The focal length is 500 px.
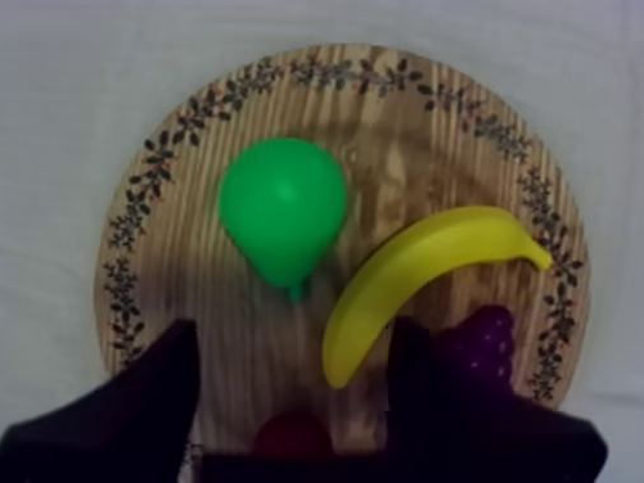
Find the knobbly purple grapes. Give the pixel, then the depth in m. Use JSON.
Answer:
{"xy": [489, 348], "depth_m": 0.280}

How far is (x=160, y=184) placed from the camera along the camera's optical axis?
30.5 cm

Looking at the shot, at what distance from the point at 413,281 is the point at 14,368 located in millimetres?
297

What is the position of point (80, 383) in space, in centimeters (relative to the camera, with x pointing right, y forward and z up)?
(-17.3, 31.8, -10.3)

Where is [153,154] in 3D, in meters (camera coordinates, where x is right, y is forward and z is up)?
(-0.107, 0.303, 0.056)

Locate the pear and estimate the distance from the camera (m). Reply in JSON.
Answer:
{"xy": [284, 206], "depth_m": 0.253}

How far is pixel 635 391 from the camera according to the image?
0.312 m

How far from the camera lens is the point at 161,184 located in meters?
0.305

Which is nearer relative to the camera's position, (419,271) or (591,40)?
(419,271)

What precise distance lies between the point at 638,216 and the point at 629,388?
12.8 centimetres

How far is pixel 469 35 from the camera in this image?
0.309 metres

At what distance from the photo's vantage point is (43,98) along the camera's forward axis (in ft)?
1.031

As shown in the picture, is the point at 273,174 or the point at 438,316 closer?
the point at 273,174

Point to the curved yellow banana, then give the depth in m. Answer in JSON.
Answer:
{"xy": [420, 276], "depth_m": 0.276}

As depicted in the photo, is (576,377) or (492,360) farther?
(576,377)

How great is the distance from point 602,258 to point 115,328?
338mm

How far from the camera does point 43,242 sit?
31.6 cm

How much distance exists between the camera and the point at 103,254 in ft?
0.996

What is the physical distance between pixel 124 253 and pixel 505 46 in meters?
0.293

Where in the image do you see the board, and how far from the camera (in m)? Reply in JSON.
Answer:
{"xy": [130, 244], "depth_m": 0.305}

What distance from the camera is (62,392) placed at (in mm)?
318
